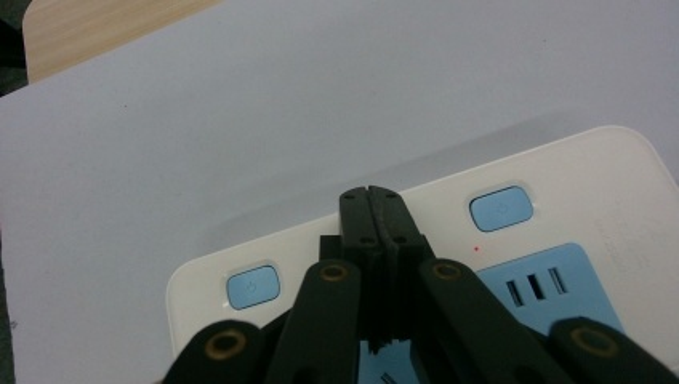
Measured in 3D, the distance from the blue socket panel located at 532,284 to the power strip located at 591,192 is 3.4 centimeters.
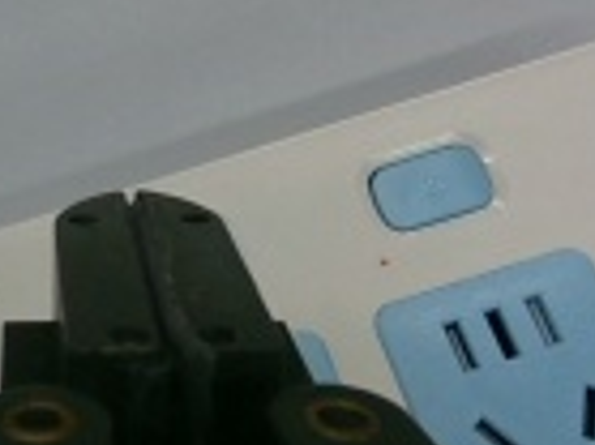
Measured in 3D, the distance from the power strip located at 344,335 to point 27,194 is 7.2 centimeters.
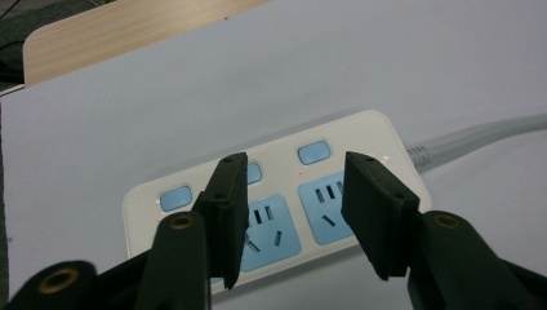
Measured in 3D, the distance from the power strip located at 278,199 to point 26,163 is 19.5 centimeters.
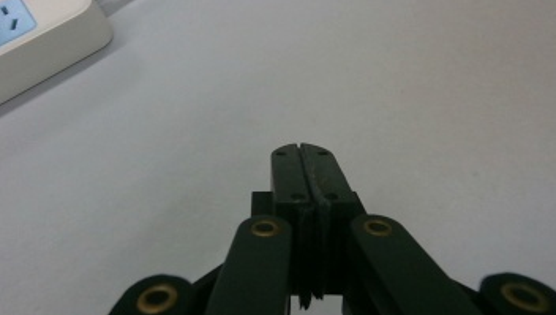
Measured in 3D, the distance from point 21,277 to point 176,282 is 13.9 centimeters.
